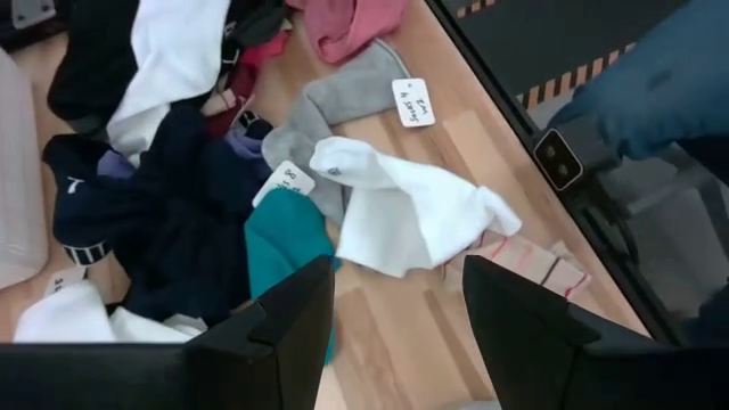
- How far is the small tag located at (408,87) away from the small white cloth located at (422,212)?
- About 5.7 in.
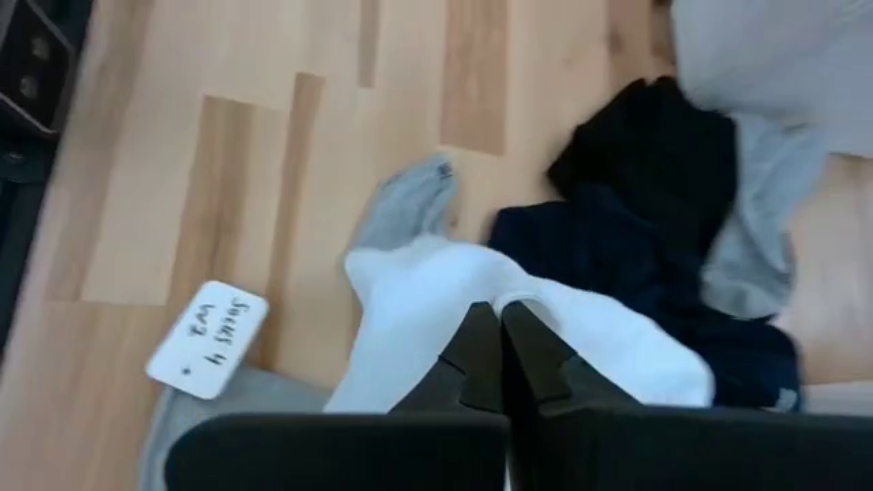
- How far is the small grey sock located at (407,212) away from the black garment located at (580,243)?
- About 3.9 in.
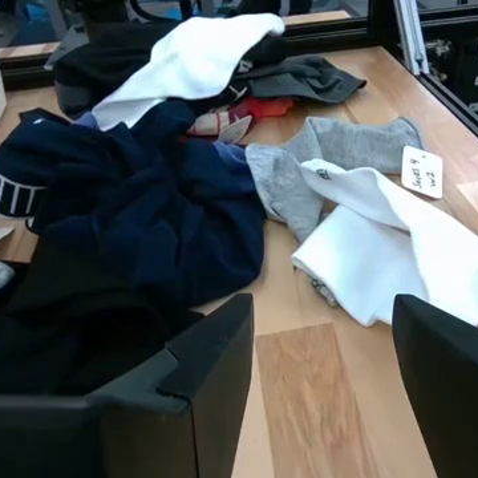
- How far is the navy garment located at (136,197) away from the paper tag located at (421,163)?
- About 8.8 in.
